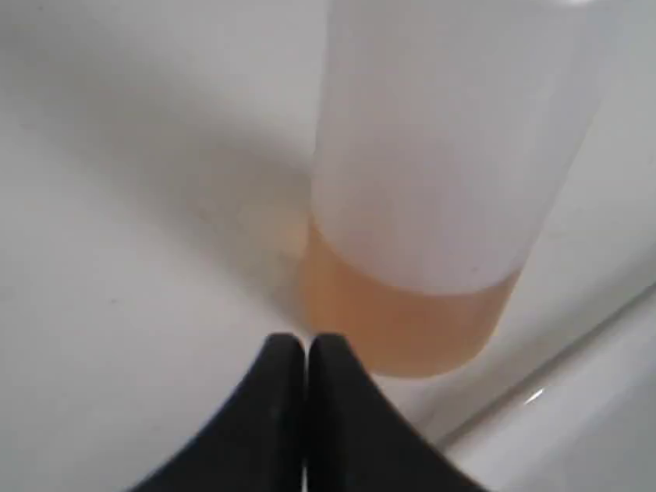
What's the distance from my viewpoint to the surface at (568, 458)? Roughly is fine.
About 0.23 m.
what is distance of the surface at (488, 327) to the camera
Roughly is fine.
Depth: 0.24 m.
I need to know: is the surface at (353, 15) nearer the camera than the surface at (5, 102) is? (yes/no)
yes
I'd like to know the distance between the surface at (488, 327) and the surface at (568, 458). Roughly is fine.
About 0.05 m.
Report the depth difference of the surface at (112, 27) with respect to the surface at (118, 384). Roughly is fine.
Roughly 0.13 m farther from the camera.
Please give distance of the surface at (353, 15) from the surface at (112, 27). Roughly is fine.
approx 0.25 m
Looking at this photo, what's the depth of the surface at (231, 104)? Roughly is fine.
The depth is 0.32 m.
